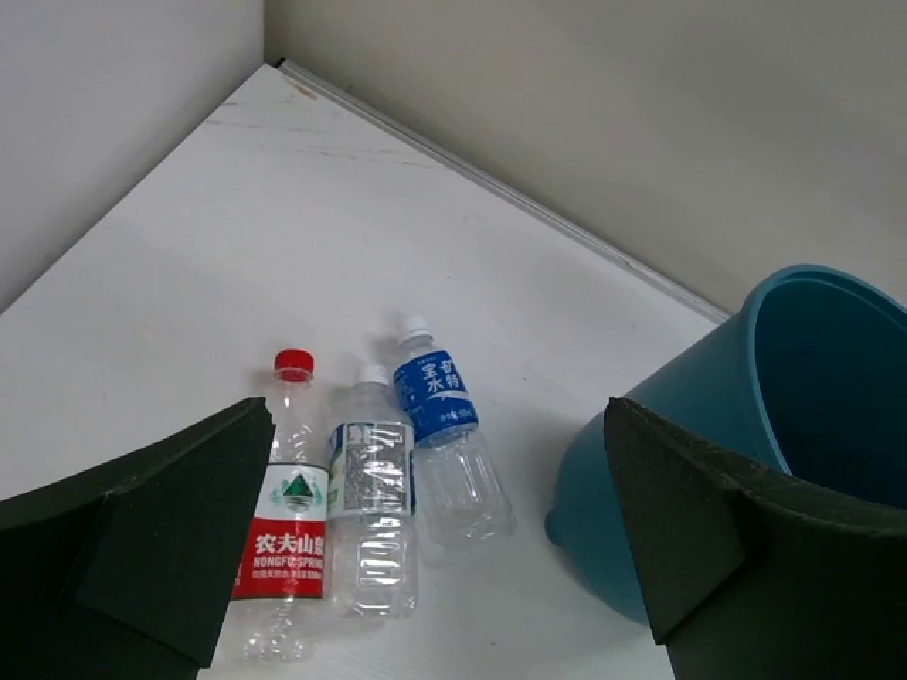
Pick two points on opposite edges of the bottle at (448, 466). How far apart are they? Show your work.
Real size ≈ 19.7 cm
Edges: (402, 329), (474, 544)
Size in the image = sqrt((474 - 402)^2 + (544 - 329)^2) = 227 px
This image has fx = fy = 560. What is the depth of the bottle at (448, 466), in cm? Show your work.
Depth = focal length * real size / size in the image = 560 * 19.7 / 227 = 48.6 cm
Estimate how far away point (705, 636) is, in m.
0.090
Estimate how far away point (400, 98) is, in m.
0.702
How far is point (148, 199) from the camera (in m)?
0.511
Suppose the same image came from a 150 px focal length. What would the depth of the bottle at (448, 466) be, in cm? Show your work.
Depth = focal length * real size / size in the image = 150 * 19.7 / 227 = 13.0 cm
